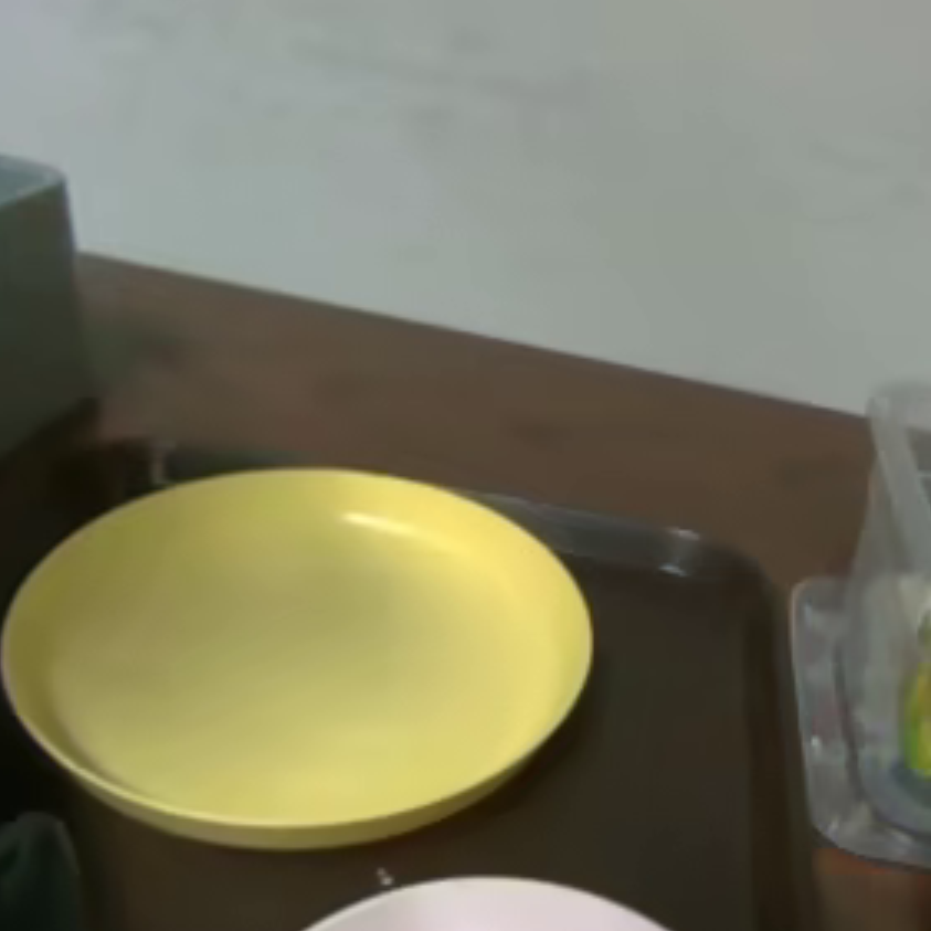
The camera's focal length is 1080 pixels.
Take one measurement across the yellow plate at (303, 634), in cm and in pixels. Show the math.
Real size ≈ 17.9 cm
Edges: (1, 659), (588, 659)
Size in the image = 588 − 1 = 587 px
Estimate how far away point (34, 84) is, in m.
0.616
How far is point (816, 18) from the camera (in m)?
0.520
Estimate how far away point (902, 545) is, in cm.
31.3
